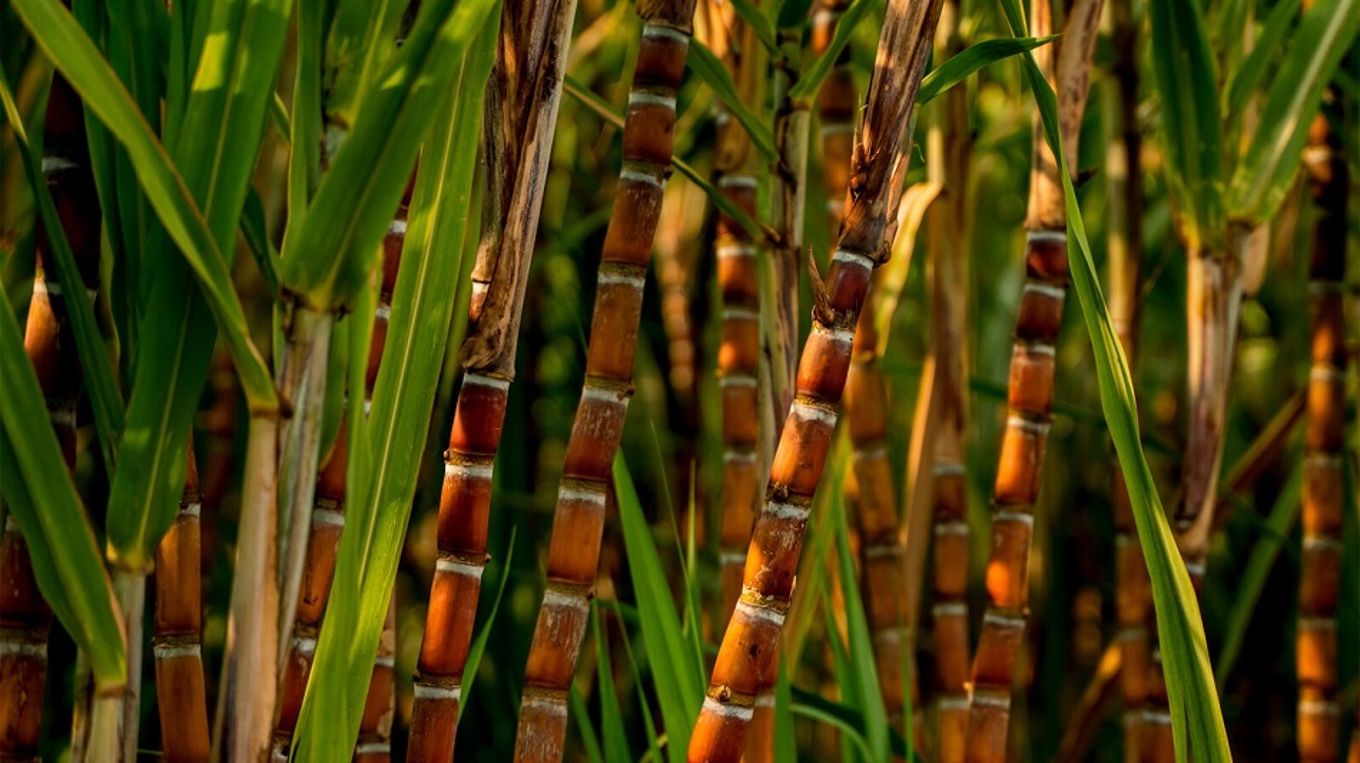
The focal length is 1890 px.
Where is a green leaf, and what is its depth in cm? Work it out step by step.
Position in the image: (400, 401)
Edges: (325, 756), (486, 0)
Span in the image = √((486 − 325)² + (756 − 0)²) = 773 px
Real span ≈ 46.0 cm
Depth = focal length × real span ÷ span in the image = 1890 × 46.0 ÷ 773 = 112.5 cm
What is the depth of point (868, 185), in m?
1.15
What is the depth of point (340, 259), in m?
1.08
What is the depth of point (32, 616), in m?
1.18
